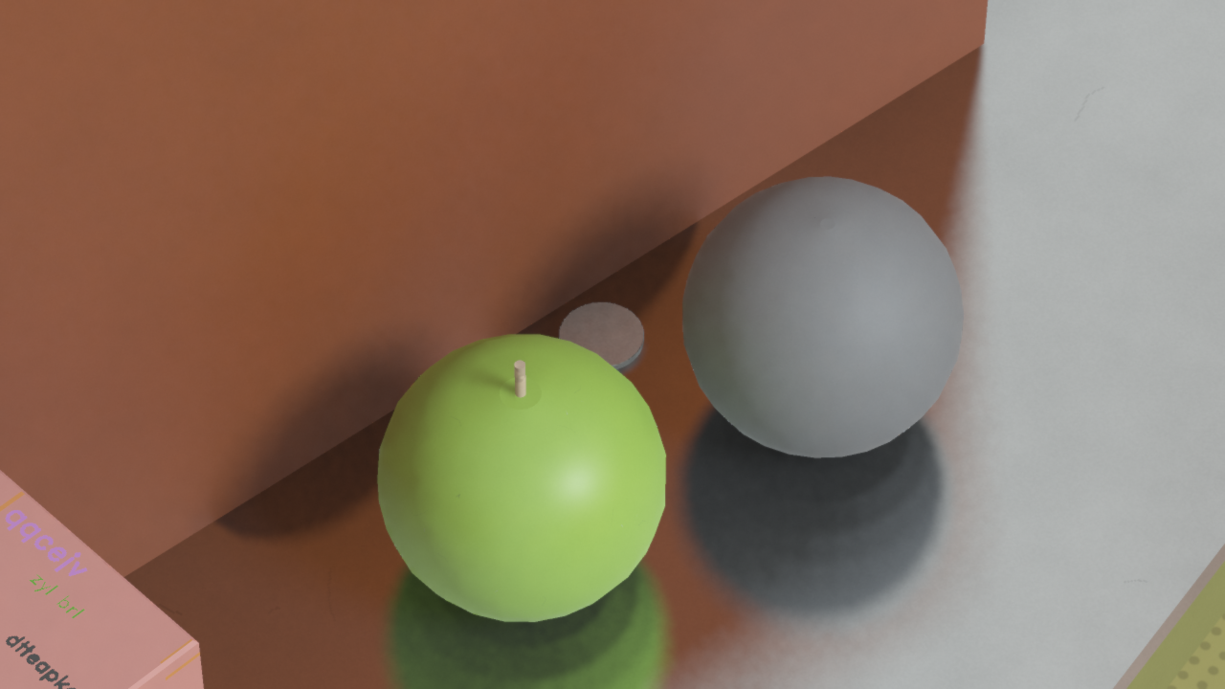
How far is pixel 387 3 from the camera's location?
1.079m

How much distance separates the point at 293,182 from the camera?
1097 millimetres

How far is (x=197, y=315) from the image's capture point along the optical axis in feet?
3.624

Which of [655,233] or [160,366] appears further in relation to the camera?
[655,233]

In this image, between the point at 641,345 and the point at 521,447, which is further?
the point at 641,345

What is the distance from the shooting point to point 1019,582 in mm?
1150

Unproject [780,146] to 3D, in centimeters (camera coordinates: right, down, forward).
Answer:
(4.2, -5.0, 122.7)

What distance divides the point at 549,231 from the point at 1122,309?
0.472 ft

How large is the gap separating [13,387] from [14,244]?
44 millimetres

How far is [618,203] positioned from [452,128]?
0.079m

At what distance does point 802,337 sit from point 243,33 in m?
0.159

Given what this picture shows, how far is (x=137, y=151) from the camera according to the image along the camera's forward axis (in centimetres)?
105.2

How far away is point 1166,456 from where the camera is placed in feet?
3.854

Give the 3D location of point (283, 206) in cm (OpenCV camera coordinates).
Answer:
(-7.4, -3.1, 110.0)

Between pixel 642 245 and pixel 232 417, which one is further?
pixel 642 245

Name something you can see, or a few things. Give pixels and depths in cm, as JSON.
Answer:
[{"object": "coin", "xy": [605, 332], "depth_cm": 119.7}]

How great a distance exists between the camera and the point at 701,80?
1183 mm

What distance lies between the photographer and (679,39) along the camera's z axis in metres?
1.166
